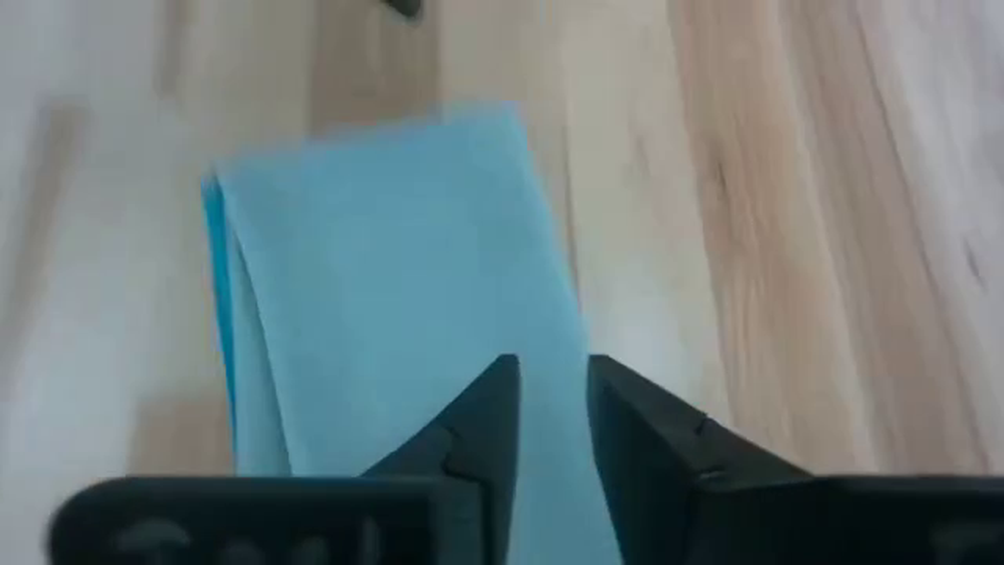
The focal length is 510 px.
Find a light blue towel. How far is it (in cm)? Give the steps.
Position in the image: (388, 266)
Edge pixels: (229, 386), (582, 330)
Apparent size = sqrt((582 - 229)^2 + (386 - 330)^2) = 357 px
True size: about 10.7 cm
Depth = focal length * true size / apparent size = 510 * 10.7 / 357 = 15.3 cm
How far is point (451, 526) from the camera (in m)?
0.039
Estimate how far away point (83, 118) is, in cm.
16.9
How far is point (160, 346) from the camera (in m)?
0.151
